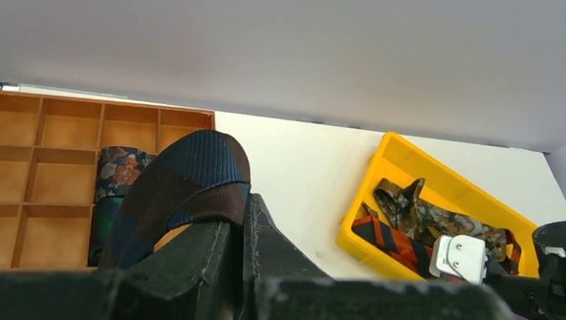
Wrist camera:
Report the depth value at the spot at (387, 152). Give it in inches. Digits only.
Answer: 31.3
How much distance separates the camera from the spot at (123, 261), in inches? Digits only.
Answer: 5.1
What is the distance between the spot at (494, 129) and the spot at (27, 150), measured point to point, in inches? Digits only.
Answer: 34.8
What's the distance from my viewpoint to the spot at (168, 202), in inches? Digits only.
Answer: 4.9
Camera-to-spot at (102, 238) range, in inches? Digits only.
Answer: 19.2
